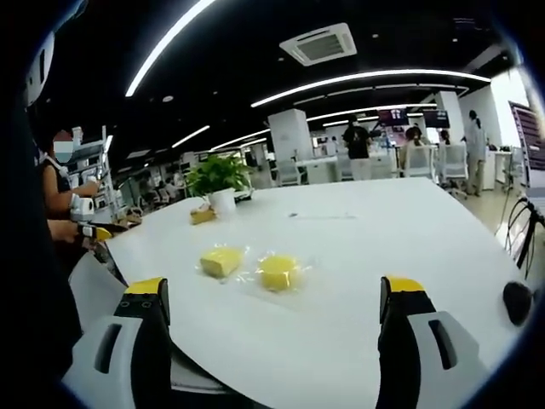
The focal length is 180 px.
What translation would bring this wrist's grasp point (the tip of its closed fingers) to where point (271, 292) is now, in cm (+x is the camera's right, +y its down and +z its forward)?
(-1.6, 11.8, 18.3)

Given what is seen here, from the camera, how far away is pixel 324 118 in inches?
224.61

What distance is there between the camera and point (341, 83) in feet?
12.487

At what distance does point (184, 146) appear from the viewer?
5.429 m

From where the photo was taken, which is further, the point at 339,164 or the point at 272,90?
the point at 272,90

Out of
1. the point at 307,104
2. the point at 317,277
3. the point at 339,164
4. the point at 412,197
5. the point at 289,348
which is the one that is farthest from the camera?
the point at 307,104

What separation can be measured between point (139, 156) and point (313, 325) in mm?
6476

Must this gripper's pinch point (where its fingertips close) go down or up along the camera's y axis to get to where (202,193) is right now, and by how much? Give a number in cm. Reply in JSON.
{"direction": "up", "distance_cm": 9.7}

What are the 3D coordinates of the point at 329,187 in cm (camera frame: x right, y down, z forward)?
(33.7, -8.0, 104.5)

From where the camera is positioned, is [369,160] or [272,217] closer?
[272,217]

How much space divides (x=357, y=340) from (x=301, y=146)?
19.045 feet

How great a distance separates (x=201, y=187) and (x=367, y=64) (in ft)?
12.856

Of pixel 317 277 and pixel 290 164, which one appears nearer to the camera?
pixel 317 277

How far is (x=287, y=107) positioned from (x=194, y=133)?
3.124 m

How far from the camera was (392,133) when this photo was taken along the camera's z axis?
2638 mm

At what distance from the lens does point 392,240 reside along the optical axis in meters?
0.363

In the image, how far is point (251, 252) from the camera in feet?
1.581

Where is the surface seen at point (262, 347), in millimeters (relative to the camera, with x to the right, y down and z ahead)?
(-15, 205, 191)

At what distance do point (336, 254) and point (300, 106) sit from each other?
6104 millimetres

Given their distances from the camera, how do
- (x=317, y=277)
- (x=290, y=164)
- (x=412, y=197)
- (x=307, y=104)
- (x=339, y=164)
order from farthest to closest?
(x=307, y=104) → (x=290, y=164) → (x=339, y=164) → (x=412, y=197) → (x=317, y=277)

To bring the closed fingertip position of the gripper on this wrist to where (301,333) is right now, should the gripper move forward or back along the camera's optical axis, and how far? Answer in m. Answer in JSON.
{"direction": "forward", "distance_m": 0.077}

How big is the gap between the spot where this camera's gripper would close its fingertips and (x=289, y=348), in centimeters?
15.4

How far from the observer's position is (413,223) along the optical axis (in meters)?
0.400

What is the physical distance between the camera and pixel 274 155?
5927 mm

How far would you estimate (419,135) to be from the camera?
5.892 feet

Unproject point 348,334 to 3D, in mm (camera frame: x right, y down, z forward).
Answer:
(102, 182, 180)

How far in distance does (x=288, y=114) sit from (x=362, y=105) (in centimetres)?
265.7
